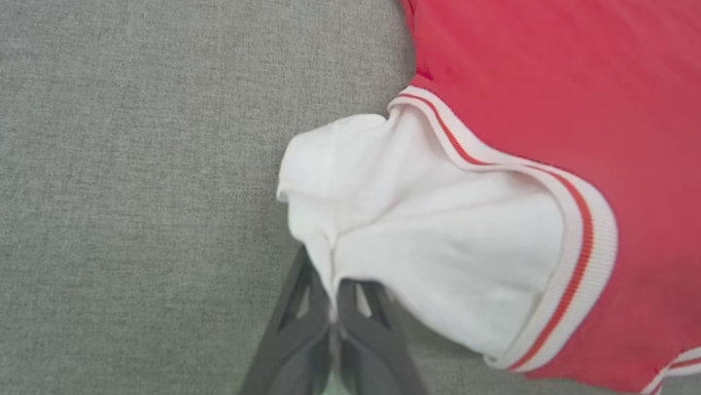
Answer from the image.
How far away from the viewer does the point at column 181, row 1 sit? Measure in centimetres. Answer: I'd say 21.6 cm.
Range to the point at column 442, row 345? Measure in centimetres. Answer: That's 18.1 cm.
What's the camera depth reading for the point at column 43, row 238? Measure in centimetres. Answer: Roughly 16.5 cm.
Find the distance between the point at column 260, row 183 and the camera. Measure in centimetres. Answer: Roughly 18.7 cm from the viewpoint.
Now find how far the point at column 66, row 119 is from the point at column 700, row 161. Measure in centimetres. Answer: I get 28.2 cm.
